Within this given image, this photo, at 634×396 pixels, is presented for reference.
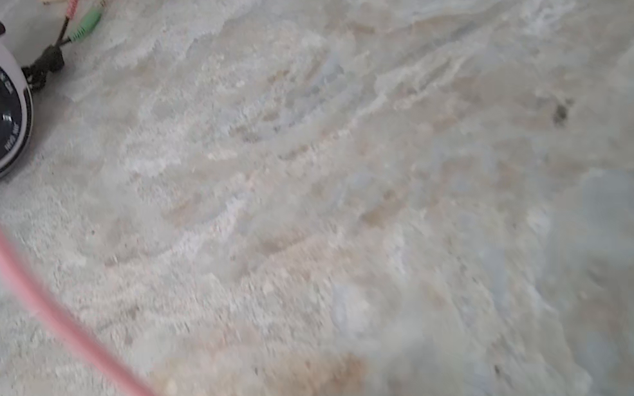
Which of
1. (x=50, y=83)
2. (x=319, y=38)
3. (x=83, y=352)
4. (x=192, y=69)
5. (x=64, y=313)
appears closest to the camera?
(x=83, y=352)

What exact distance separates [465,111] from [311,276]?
86 millimetres

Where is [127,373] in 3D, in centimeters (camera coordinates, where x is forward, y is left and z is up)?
(16.6, 8.2, -7.0)

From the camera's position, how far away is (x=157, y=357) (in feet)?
0.561

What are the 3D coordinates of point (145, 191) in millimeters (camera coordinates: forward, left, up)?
(226, 95, 3)

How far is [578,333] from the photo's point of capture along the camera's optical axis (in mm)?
138

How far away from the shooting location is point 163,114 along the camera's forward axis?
0.256 m

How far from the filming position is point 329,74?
227 millimetres

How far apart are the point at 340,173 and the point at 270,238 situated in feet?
0.130

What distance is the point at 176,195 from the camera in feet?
0.715

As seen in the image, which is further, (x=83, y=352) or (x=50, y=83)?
(x=50, y=83)

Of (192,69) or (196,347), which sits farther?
(192,69)

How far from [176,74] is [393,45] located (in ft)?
0.428

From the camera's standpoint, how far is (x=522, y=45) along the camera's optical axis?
201 millimetres

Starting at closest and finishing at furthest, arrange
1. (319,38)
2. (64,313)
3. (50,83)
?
(64,313), (319,38), (50,83)

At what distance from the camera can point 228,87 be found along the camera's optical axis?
0.814 feet

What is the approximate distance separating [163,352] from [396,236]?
0.346 feet

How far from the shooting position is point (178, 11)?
12.10 inches

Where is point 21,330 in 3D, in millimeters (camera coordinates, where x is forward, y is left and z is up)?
(202, 160, -65)

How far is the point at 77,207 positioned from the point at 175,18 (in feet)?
0.462

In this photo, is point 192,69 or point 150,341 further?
point 192,69

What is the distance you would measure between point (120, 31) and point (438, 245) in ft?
0.921

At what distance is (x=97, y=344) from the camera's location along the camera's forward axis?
0.179m
